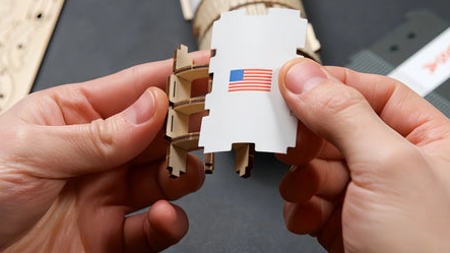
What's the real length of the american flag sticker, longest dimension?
Approximately 1.9 cm.
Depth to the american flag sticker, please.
Approximately 41.6 cm.
